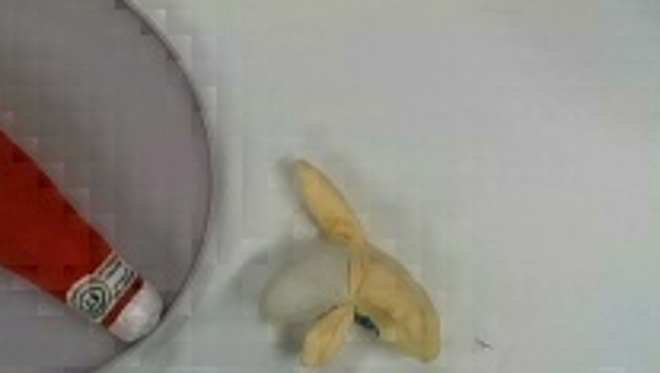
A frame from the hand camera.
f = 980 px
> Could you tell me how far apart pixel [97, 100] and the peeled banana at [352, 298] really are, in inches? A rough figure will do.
about 7 in
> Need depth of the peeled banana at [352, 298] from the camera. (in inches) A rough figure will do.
about 22 in
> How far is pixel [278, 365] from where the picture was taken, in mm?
about 573 mm
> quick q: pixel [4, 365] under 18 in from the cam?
no
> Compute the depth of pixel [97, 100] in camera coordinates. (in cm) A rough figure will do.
about 56 cm
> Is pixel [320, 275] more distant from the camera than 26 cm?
yes
